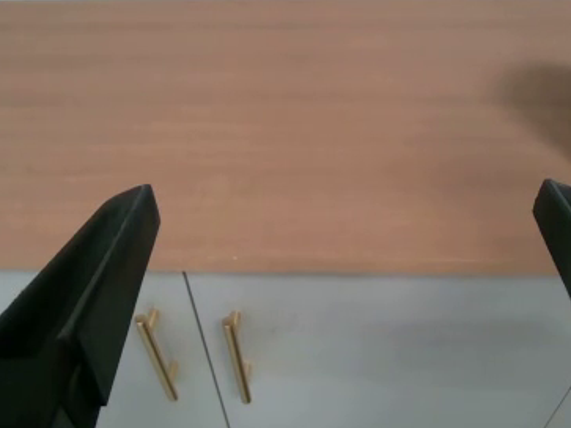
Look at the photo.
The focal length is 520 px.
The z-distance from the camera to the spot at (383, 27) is 73 centimetres.
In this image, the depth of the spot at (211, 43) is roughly 71 centimetres.
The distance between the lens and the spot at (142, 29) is 76 centimetres.
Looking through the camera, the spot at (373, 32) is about 72 centimetres away.
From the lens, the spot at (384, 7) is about 80 centimetres away.
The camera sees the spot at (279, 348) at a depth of 49 centimetres.
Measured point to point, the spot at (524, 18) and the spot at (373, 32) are 24 centimetres apart.
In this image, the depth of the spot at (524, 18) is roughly 75 centimetres.
